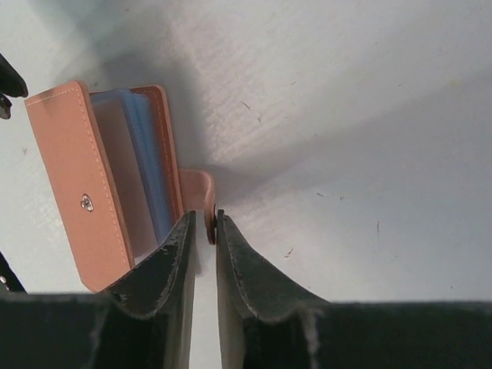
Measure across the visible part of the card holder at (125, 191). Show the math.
Physical size ≈ 6.4 cm
Edges: (54, 196), (175, 156)
Size in the image = sqrt((175 - 54)^2 + (196 - 156)^2) = 127 px
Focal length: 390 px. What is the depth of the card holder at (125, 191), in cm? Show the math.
Depth = focal length * physical size / size in the image = 390 * 6.4 / 127 = 19.7 cm
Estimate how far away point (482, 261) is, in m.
0.145
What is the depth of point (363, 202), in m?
0.157
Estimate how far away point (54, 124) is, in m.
0.170
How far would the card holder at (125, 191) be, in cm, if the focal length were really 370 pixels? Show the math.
Depth = focal length * physical size / size in the image = 370 * 6.4 / 127 = 18.6 cm
